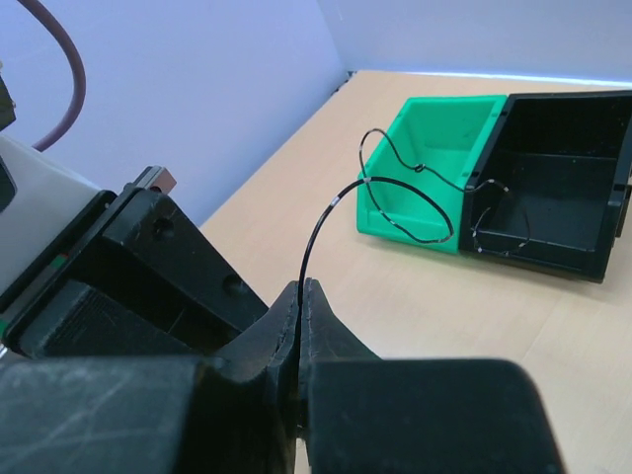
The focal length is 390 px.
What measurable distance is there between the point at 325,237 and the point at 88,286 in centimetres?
40.9

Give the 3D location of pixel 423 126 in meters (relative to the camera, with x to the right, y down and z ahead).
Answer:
(0.136, -0.146, 0.504)

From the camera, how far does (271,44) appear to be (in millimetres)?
679

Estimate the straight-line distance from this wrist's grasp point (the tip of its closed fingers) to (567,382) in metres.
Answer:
0.268

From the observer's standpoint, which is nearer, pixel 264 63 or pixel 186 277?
pixel 186 277

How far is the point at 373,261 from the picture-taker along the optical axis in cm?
45.7

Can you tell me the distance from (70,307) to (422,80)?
657 millimetres

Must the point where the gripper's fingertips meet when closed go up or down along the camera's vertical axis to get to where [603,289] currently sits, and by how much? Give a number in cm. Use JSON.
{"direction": "down", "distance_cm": 2.4}

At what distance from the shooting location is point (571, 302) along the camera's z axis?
33.6cm

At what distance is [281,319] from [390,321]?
315mm

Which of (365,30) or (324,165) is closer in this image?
(324,165)

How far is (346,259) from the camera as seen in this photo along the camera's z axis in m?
0.477

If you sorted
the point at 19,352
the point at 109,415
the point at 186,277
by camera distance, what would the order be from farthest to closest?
the point at 186,277 → the point at 19,352 → the point at 109,415

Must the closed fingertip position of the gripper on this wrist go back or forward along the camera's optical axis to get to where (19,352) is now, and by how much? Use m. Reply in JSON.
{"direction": "back", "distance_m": 0.040}

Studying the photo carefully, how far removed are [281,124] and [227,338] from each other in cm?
65.6

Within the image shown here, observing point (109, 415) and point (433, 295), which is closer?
point (109, 415)

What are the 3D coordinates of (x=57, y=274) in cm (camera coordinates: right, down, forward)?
(-7.8, 1.0, 11.5)

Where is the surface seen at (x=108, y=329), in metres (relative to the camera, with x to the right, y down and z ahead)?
(-0.063, 0.027, 0.117)

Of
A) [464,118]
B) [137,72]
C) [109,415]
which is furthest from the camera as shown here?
[137,72]

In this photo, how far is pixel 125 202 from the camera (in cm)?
13.1

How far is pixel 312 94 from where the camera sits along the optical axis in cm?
76.9

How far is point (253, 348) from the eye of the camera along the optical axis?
8.4 cm

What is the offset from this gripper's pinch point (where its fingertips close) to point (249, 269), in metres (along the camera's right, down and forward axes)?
(-0.089, 0.021, 0.389)

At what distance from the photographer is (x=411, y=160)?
500 millimetres

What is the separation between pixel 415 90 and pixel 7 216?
2.059 ft

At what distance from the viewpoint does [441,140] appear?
50.8 cm

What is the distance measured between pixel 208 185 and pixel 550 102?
53.0cm
